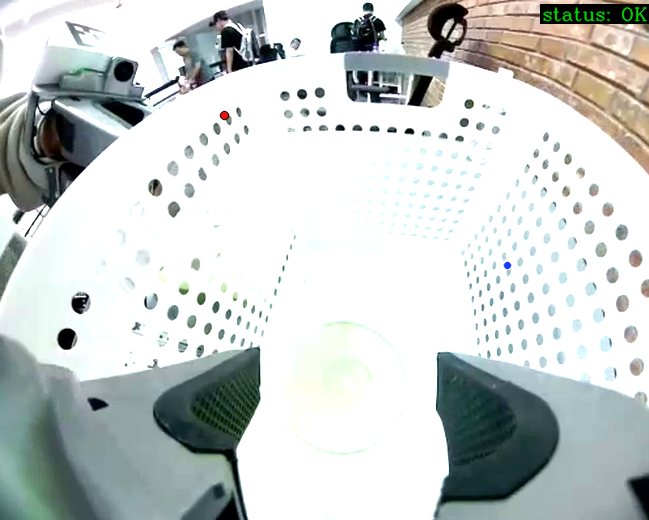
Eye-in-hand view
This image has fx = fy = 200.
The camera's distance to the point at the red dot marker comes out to 4.5 inches.
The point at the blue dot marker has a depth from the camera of 5.3 inches.
